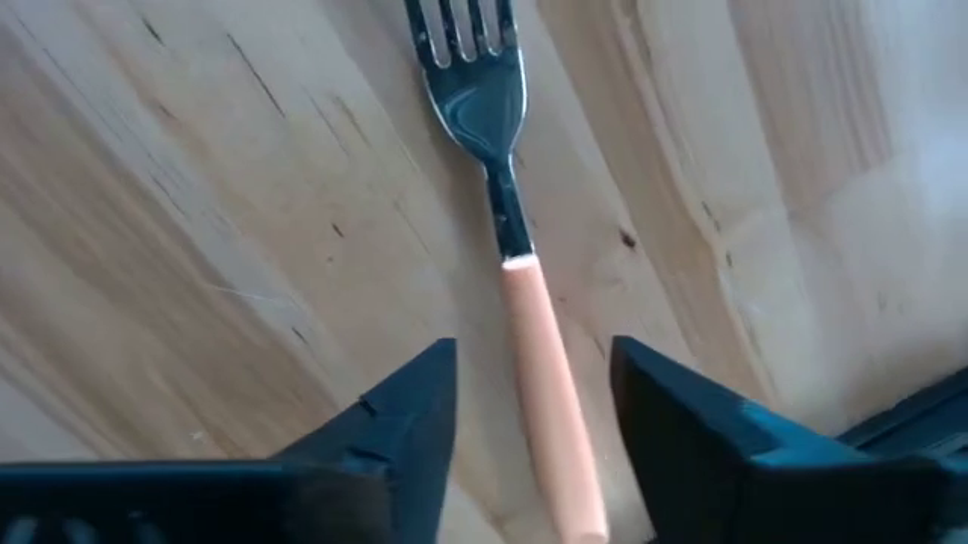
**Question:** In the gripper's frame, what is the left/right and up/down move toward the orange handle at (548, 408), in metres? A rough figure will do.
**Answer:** Right by 0.01 m, then down by 0.04 m.

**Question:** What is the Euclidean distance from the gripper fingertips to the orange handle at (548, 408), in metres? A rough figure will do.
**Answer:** Approx. 0.05 m.

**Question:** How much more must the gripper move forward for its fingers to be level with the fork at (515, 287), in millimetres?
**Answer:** Approx. 36 mm.

